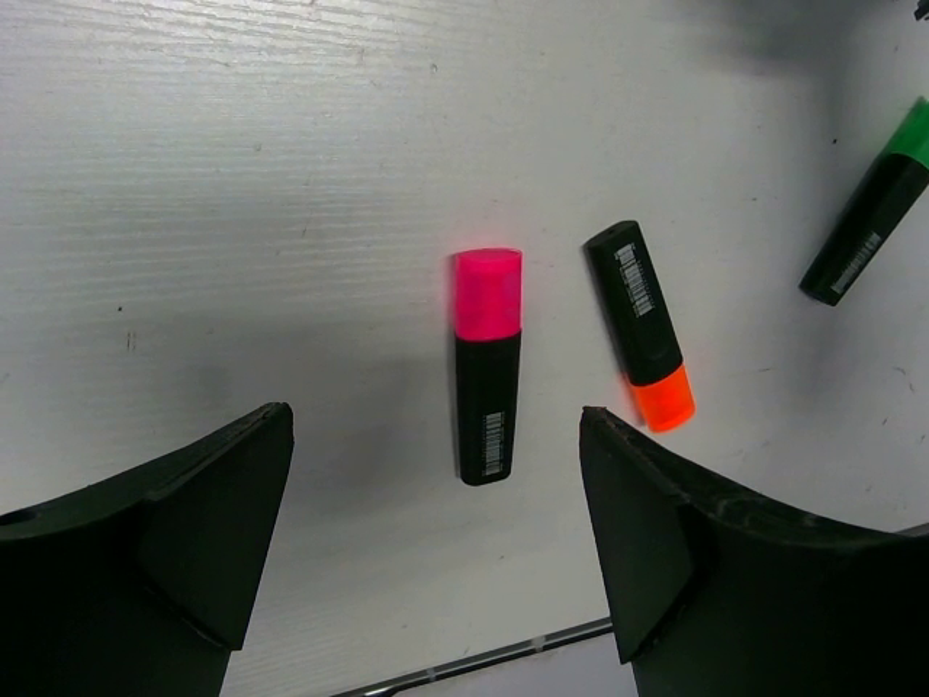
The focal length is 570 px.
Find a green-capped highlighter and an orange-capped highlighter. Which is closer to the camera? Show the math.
Green-capped highlighter: at (873, 204), depth ≈ 27.2 cm
Orange-capped highlighter: at (642, 323), depth ≈ 24.7 cm
Compare the depths: 24.7 < 27.2
Closer: orange-capped highlighter
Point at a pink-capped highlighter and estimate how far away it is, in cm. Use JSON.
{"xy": [486, 363], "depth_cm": 22.7}
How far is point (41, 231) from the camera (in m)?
0.17
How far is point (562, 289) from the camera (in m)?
0.24
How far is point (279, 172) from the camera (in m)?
0.19
